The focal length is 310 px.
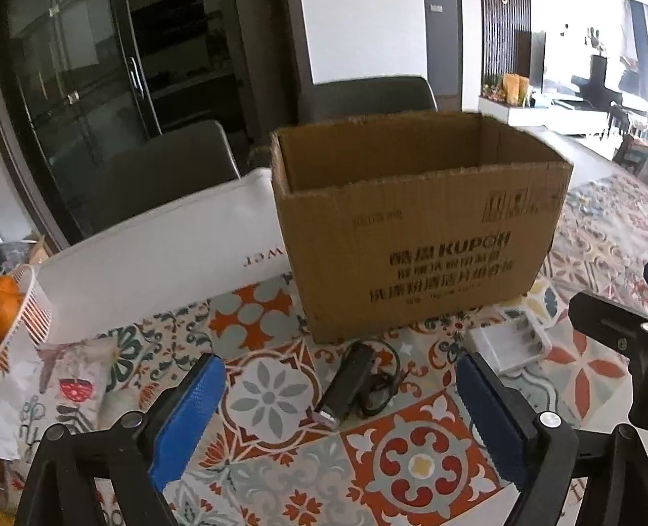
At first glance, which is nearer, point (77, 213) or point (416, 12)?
point (416, 12)

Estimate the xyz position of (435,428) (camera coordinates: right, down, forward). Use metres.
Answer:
(0.086, 0.129, 0.206)

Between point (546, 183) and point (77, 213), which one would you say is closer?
point (546, 183)

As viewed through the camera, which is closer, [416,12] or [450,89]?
[416,12]

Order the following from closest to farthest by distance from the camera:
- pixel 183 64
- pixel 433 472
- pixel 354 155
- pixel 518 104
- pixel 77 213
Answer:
pixel 433 472 < pixel 354 155 < pixel 77 213 < pixel 518 104 < pixel 183 64

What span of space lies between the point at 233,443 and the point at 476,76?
307.0 cm

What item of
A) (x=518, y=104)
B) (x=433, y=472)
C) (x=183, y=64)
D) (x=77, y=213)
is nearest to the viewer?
(x=433, y=472)

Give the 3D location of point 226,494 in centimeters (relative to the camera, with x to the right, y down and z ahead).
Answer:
(-7.9, 17.9, 18.4)

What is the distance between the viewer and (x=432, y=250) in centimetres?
21.6

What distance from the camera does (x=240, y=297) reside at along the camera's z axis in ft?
1.118

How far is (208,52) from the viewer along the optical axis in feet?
7.998

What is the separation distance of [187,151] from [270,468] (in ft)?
1.916

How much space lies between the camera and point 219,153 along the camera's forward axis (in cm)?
58.1

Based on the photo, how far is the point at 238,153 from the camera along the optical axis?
2580mm

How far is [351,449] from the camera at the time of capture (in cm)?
20.5

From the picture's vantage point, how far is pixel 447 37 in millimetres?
2776

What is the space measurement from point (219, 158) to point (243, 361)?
452 millimetres

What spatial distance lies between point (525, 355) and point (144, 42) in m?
3.572

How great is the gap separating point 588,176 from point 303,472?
28.26 inches

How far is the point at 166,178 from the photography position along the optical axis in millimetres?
572

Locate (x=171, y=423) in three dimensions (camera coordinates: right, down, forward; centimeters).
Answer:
(-4.4, 4.5, 7.2)

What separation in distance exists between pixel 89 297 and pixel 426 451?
490 mm

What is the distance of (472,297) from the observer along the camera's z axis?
0.263 m
